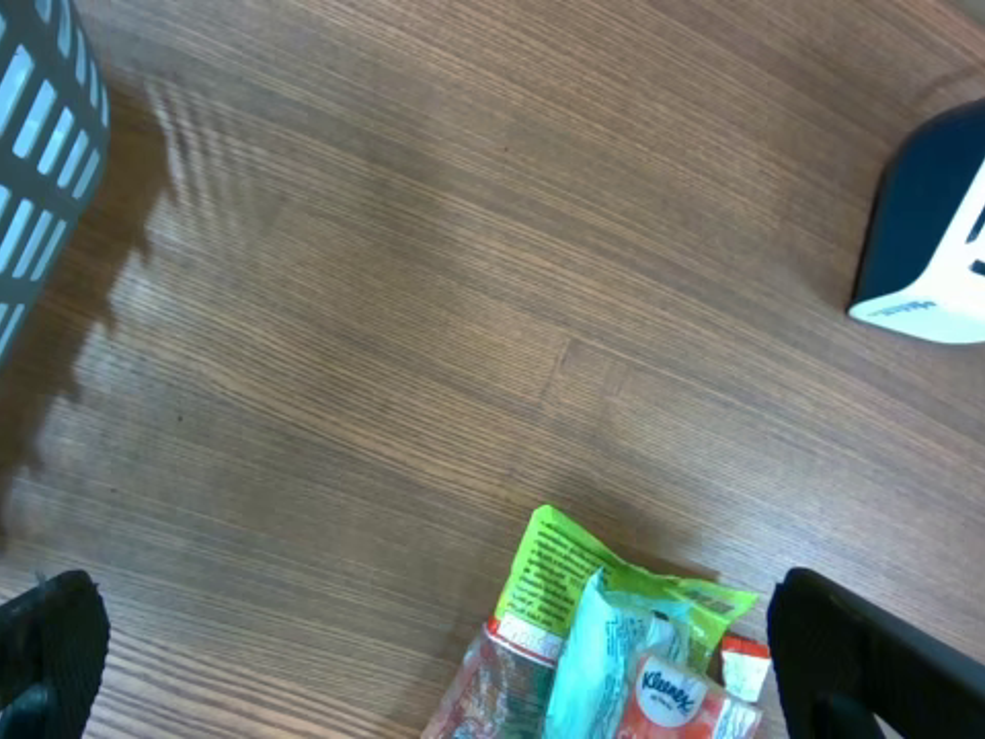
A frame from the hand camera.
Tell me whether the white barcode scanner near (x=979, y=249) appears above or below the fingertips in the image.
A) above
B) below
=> A
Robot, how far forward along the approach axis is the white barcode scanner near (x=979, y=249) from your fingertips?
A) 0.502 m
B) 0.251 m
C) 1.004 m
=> B
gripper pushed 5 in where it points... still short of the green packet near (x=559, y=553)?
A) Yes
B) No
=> A
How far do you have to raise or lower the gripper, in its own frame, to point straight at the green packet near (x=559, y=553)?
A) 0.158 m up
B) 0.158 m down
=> B
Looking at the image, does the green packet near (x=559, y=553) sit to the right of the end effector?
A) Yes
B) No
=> A
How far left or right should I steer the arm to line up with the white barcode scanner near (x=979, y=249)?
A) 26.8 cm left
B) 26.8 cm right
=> B
